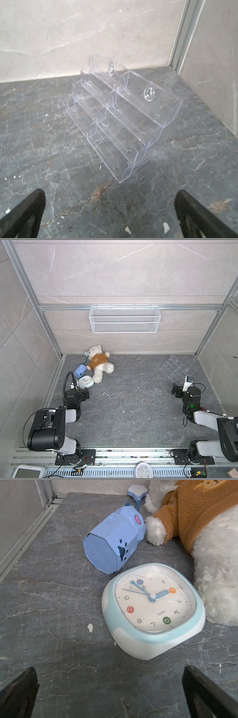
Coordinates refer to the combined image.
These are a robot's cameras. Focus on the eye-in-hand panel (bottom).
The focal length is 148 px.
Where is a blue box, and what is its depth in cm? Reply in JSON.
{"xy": [112, 541], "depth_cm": 17.9}
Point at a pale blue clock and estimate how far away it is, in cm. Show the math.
Position in the image: (153, 607)
Edges: (109, 630), (192, 585)
Apparent size = sqrt((192 - 109)^2 + (630 - 585)^2) = 94 px
Physical size: about 9.6 cm
Depth = focal length * physical size / apparent size = 148 * 9.6 / 94 = 15.1 cm
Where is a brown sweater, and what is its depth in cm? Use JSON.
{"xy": [204, 506], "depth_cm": 19.0}
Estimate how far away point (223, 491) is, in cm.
18.0
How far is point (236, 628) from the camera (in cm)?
17.0
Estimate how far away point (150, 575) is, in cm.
17.4
